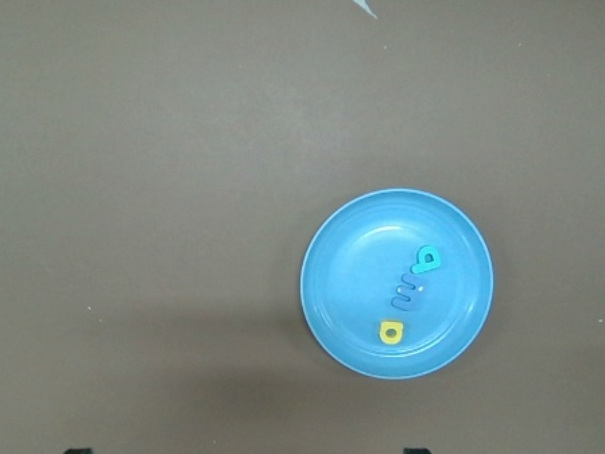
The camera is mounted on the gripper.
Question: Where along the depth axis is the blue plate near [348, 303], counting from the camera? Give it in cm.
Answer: 55.0 cm

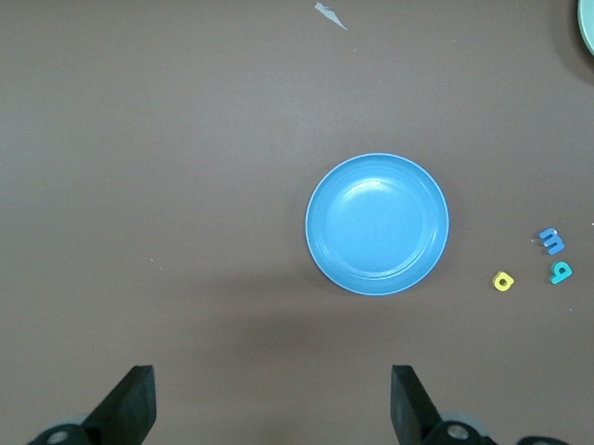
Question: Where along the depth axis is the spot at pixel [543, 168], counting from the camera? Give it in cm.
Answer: 56.2 cm

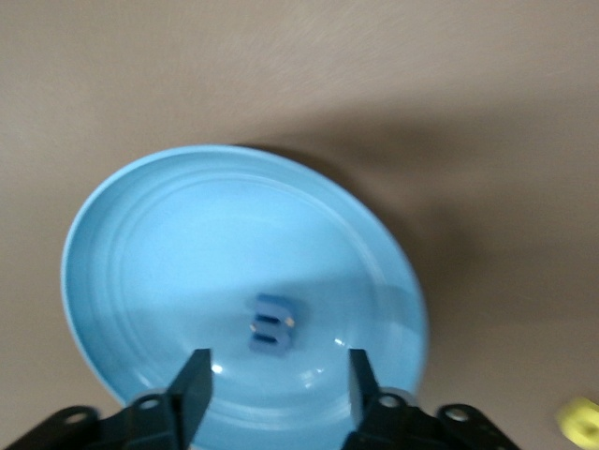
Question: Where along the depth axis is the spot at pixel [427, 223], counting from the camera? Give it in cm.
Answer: 18.1 cm

